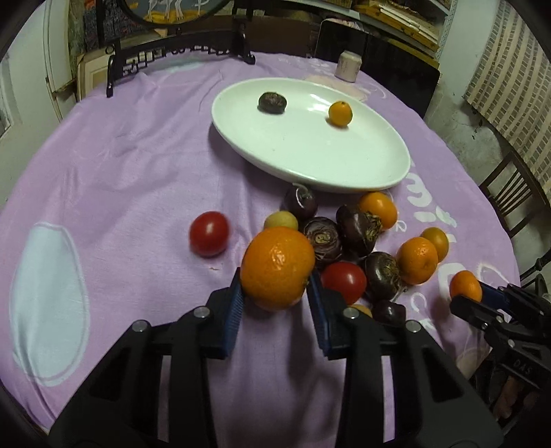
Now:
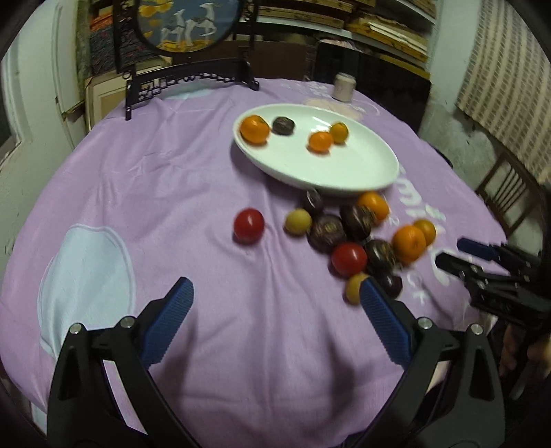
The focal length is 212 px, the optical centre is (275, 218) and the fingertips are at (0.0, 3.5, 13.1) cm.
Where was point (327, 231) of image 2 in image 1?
[318, 242]
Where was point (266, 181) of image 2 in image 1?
[246, 169]
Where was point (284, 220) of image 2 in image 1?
[264, 223]
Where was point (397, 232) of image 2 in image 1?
[405, 245]
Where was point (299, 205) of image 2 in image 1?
[285, 203]
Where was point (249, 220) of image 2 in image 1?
[210, 228]
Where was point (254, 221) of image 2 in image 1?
[216, 229]
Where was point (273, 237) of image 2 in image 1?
[246, 246]
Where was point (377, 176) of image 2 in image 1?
[385, 171]
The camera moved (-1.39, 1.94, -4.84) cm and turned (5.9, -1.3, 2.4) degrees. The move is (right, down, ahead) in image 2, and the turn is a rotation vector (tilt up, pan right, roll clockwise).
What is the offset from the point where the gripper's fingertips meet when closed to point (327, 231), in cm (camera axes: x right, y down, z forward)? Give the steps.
Match in image 1: (318, 242)
Lens distortion: small
Without the rotation = (318, 242) rotated by (-5.9, 1.3, -2.4) degrees = (325, 263)
Shift in y = 263 - 231 = 32 px
Pixels from centre = 263 - 218 = 45 px
Depth = (focal length * move down - pixels from centre * move ahead) / shift = (212 * 1.94 - 45 * (-4.84)) / 32 = (411.28 - (-217.8)) / 32 = 629.08 / 32 = 19.7 cm
Right of the camera = (x - centre x) * depth / focal length = (327 - 275) * 19.7 / 212 = 4.8 cm
Down from the camera = (y - centre y) * depth / focal length = (231 - 218) * 19.7 / 212 = 1.2 cm
Offset = (right, down, depth) - fingertips = (4.8, 1.2, 19.7) - (0.0, 3.5, 13.1) = (4.8, -2.3, 6.6) cm
Is that point where the fingertips would close? no
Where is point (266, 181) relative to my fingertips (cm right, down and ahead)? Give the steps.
Match in image 1: (246, 169)
Lens distortion: small
Without the rotation = (246, 169) rotated by (-5.9, 1.3, -2.4) degrees = (250, 193)
Shift in x = 250 - 266 = -16 px
Pixels from centre = 250 - 275 = -25 px
Depth = (focal length * move right - pixels from centre * move ahead) / shift = (212 * (-1.39) - (-25) * (-4.84)) / (-16) = (-294.68 - 121) / (-16) = -415.68 / (-16) = 26.0 cm
Right of the camera: about -1.2 cm
Down from the camera: about -4.7 cm
Offset = (right, down, depth) - fingertips = (-1.2, -4.7, 26.0) - (0.0, 3.5, 13.1) = (-1.2, -8.2, 12.9) cm
Is that point where the fingertips would close? no
